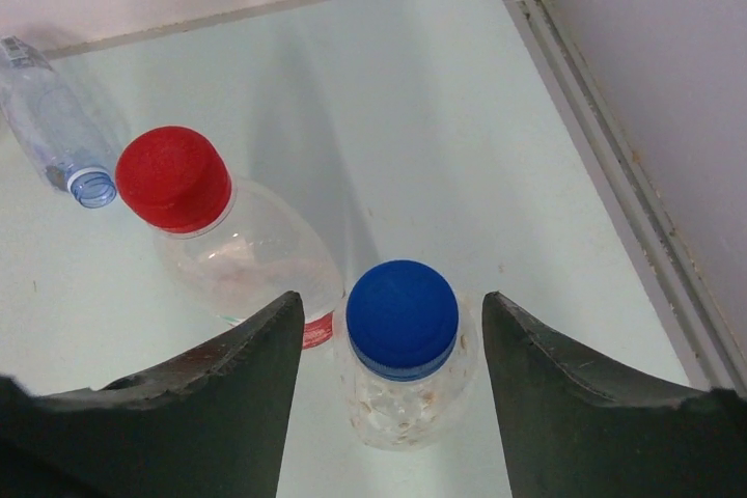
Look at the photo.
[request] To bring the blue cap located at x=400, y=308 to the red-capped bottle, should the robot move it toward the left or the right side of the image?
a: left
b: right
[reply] a
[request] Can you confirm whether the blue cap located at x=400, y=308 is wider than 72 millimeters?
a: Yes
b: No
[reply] b
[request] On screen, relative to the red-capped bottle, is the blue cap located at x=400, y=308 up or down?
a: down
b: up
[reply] a
